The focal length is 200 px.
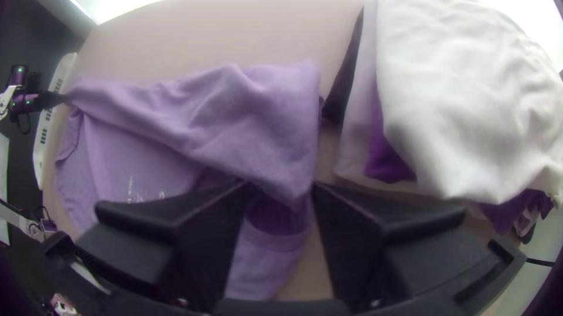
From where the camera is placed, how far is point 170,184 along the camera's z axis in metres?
0.184

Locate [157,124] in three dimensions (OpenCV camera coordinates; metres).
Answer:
(-0.124, -0.009, 0.173)

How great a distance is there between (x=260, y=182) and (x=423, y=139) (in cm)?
9.2

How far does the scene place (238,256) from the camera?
144 mm

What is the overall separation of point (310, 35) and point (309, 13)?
0.037 meters

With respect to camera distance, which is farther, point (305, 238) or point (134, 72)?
point (134, 72)

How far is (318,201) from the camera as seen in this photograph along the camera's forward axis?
0.101 meters

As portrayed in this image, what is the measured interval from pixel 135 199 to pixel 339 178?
23.3 centimetres

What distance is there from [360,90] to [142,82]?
282mm

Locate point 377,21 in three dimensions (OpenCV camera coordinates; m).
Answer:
(0.062, -0.073, 0.105)

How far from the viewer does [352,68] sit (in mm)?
155

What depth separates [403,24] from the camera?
0.300 ft

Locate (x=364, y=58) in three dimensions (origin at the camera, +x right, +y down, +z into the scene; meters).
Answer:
(0.062, -0.057, 0.136)

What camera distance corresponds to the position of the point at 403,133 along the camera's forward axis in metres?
0.070

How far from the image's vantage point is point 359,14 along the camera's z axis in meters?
0.182

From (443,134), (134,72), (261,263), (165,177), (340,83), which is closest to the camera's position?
(443,134)

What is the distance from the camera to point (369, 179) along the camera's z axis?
136 mm

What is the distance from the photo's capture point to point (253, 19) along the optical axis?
0.221 metres

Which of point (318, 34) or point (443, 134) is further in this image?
point (318, 34)

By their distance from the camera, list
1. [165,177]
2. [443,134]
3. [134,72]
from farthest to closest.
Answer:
[134,72] > [165,177] > [443,134]

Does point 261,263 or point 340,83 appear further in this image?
point 340,83

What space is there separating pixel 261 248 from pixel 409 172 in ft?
0.405
